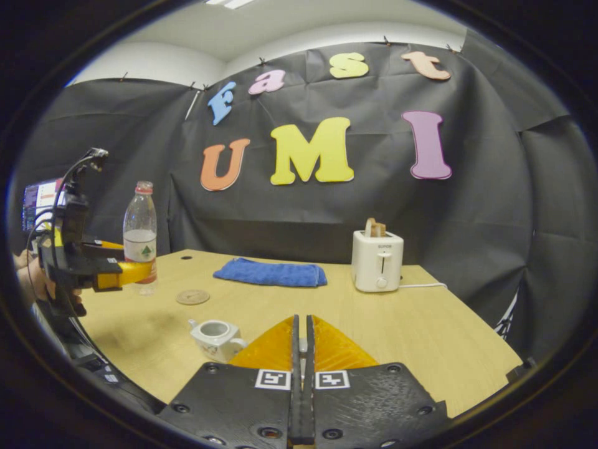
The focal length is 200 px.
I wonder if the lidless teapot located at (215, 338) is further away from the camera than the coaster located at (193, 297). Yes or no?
No
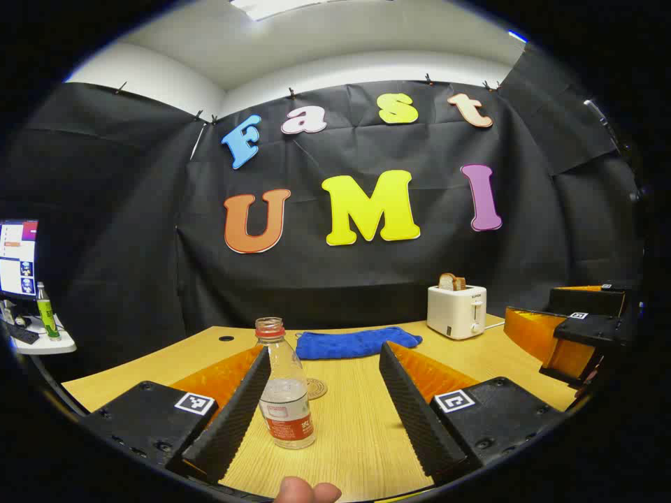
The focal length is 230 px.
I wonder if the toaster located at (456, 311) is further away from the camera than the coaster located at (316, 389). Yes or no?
Yes
